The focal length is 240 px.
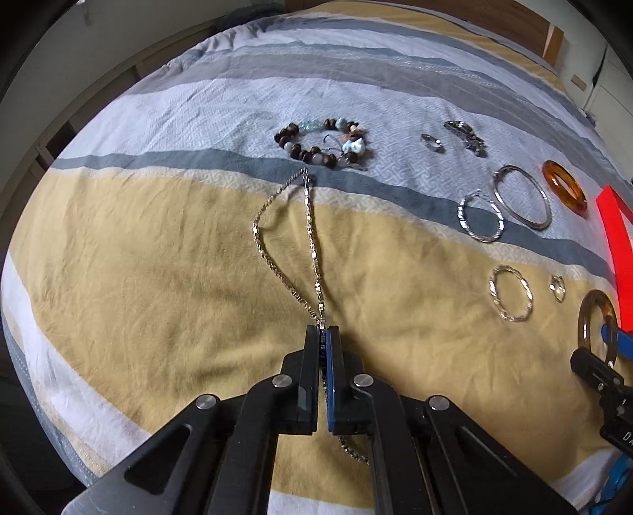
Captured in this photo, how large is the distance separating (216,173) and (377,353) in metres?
0.160

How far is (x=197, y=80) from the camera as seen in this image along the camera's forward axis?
27.2 centimetres

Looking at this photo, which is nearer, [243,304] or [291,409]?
[291,409]

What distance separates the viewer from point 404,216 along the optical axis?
0.143 meters

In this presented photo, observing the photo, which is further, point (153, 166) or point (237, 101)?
point (237, 101)

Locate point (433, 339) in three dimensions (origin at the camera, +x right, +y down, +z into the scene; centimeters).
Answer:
(5.5, 3.5, 10.8)

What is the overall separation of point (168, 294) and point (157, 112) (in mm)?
282

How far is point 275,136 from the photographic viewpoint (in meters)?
0.170

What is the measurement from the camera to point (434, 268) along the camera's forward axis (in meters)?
0.125

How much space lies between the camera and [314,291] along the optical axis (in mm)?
124

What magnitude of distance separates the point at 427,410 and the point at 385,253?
0.283 ft

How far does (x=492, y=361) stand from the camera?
97 mm

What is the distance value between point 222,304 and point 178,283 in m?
0.033

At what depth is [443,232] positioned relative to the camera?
14.2 cm

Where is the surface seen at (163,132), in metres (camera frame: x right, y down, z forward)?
(-0.175, -0.152, 0.195)

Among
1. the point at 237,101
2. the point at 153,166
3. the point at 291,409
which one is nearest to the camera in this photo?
the point at 291,409

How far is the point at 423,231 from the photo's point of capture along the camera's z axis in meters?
0.139
